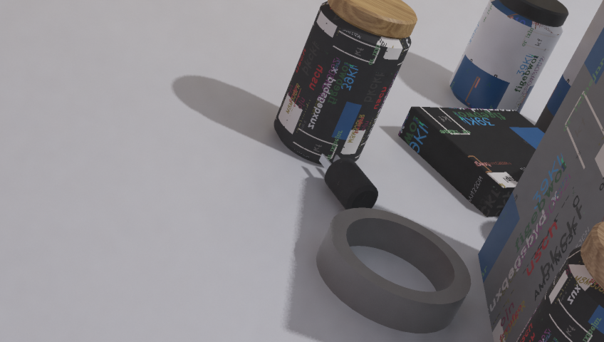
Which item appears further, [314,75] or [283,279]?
[314,75]

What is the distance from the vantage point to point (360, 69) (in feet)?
2.309

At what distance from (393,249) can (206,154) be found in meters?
0.149

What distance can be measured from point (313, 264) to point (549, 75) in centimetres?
64.4

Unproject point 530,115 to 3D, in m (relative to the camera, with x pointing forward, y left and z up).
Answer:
(1.022, -0.241, 0.058)

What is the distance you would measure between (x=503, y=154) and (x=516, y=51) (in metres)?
0.157

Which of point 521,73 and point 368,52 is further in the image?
point 521,73

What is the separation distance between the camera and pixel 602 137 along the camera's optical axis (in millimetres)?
571

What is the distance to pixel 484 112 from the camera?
88.9cm

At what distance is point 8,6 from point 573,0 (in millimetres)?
1052

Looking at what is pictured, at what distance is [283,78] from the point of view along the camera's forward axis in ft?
2.845

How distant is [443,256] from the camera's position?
25.60 inches

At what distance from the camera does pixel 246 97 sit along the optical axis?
2.634 feet

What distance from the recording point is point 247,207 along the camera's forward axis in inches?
25.79

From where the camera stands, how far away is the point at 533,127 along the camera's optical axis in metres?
0.903

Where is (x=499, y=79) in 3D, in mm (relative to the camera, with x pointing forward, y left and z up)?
(948, -193, 89)

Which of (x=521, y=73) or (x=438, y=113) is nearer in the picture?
(x=438, y=113)
